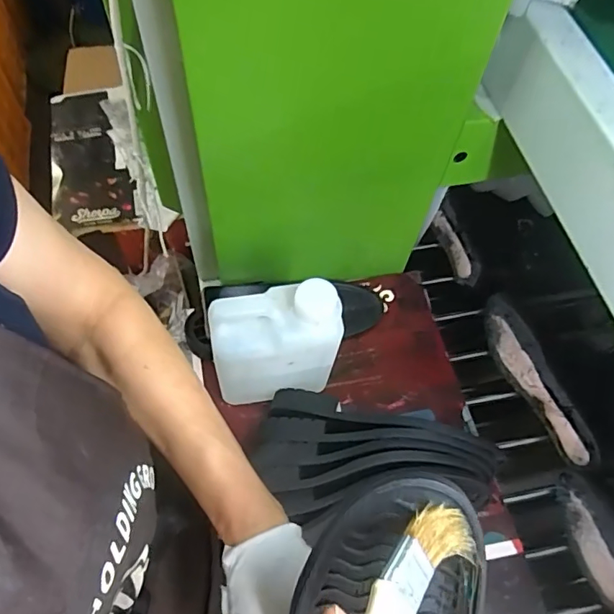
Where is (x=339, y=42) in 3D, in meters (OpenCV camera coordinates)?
(0.027, -0.227, 0.457)

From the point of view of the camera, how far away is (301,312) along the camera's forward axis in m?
0.479

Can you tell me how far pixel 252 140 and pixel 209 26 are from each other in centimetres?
13.2

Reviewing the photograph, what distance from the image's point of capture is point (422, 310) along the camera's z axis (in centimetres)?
69.9

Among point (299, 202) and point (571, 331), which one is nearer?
point (299, 202)

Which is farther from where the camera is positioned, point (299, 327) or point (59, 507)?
point (299, 327)

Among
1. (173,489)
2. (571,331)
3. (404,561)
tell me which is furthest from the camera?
(571,331)

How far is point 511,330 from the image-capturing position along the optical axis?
674 mm

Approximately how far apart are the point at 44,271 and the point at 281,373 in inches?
11.21

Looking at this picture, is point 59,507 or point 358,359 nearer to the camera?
point 59,507

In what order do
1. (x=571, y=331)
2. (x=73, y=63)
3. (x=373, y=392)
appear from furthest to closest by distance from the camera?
(x=73, y=63)
(x=571, y=331)
(x=373, y=392)

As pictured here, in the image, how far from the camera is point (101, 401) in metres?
0.256

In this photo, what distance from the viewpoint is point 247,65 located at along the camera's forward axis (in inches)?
20.43

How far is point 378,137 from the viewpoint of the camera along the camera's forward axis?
1.827 ft

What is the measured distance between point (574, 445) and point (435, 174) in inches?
14.39

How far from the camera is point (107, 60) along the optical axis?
57.46 inches

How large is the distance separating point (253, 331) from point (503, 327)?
37.2 centimetres

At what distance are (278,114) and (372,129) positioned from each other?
0.102m

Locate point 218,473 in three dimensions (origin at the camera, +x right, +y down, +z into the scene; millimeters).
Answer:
(-58, 110, 323)

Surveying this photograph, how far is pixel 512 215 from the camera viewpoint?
2.548 feet

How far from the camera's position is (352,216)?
0.661 meters

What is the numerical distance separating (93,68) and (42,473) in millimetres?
1597

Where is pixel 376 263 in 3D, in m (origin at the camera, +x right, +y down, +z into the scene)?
(0.096, -0.059, 0.722)
